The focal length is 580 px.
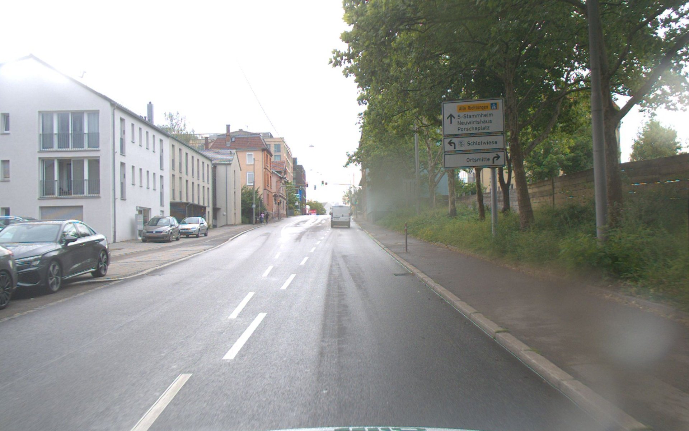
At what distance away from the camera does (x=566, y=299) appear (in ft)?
30.6

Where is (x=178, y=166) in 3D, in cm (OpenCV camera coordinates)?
(-1685, -429, 5674)

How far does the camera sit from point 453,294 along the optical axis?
10.6 meters

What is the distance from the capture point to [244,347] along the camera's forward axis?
674 centimetres

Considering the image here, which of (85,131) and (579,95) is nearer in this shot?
(579,95)

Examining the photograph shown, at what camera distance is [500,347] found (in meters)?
6.86

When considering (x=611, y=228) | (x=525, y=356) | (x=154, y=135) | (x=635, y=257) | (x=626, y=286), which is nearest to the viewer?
(x=525, y=356)

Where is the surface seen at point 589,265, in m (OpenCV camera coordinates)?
(4.38, 0.93, 10.63)

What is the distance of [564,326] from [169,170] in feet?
144

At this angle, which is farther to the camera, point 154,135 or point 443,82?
point 154,135

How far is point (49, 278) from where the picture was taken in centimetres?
1149

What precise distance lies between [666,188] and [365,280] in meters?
10.5

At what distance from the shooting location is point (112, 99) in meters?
36.3

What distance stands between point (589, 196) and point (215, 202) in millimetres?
60358

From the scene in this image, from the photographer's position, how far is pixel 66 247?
12.5 meters

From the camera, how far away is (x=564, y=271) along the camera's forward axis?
480 inches

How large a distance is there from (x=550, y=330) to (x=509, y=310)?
1.57 metres

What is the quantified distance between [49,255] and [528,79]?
17.8 meters

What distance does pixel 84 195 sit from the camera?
116ft

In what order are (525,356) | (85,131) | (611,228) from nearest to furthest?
1. (525,356)
2. (611,228)
3. (85,131)

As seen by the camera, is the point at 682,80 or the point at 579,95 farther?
the point at 579,95

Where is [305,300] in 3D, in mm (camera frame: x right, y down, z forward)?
(-806, 1525, 10447)

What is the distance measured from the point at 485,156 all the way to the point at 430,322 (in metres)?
11.3
